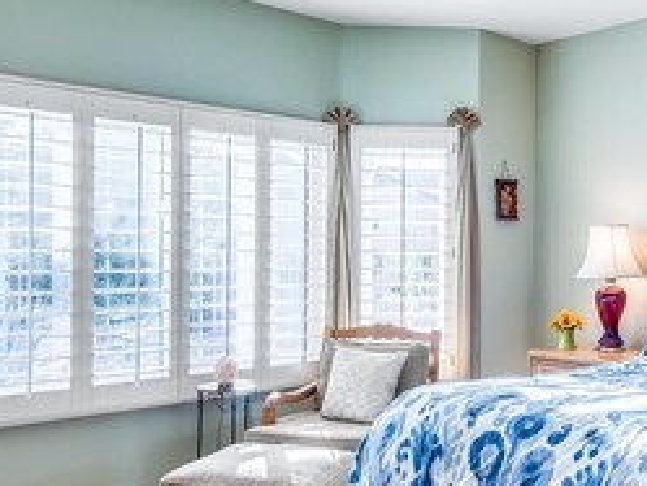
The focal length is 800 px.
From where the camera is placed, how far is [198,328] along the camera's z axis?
4785mm

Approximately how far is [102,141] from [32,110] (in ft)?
1.09

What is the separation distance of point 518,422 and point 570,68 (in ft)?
11.5

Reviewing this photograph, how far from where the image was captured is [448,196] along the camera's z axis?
5168 mm

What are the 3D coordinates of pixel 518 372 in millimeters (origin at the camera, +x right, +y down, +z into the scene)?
(1338, 899, 5391)

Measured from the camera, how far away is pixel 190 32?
16.0ft

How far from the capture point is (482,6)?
4723 mm

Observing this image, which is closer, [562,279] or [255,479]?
[255,479]

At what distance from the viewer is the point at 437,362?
4.71 m

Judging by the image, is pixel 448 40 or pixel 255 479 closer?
pixel 255 479

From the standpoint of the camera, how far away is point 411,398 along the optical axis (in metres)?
2.88

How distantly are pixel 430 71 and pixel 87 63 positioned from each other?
1.98 metres

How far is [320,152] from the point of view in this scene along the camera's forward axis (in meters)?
5.21

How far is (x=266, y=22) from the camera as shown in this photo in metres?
5.11

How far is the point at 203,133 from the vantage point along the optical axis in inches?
189

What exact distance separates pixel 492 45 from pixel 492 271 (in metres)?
1.50

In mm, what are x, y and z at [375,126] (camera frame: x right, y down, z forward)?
(356, -752, 5271)

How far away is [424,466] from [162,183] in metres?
2.58

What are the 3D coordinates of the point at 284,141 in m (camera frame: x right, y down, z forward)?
(-0.20, -0.61, 5.08)

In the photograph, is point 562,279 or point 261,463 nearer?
point 261,463

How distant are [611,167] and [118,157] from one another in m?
2.87
